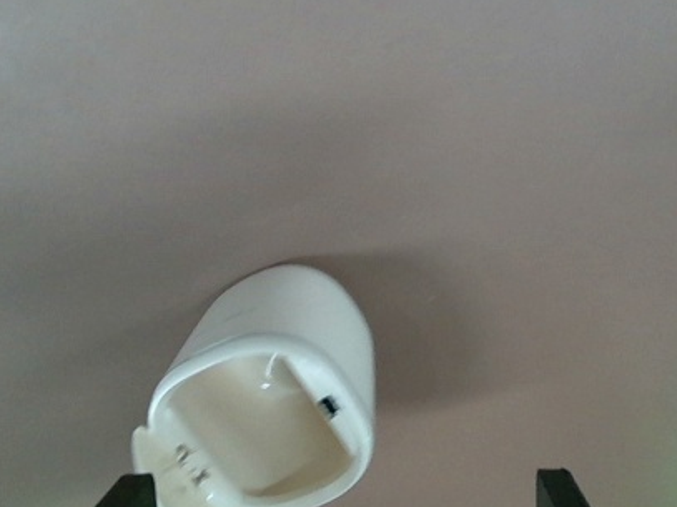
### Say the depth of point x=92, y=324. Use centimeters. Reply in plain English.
Around 54.1 cm.

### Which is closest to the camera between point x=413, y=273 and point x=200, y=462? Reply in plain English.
Point x=200, y=462 is closer to the camera.

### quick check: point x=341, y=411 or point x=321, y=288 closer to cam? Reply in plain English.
The closer one is point x=341, y=411.

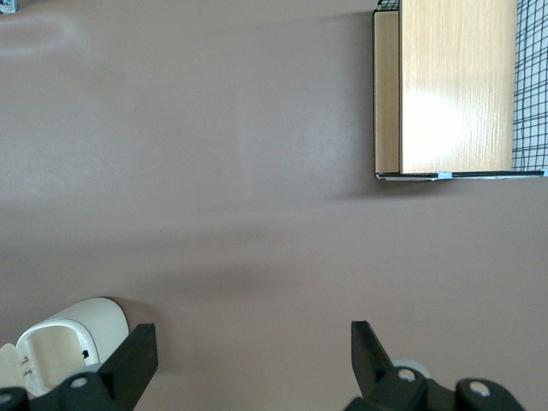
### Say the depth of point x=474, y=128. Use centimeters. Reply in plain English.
Around 47.0 cm.

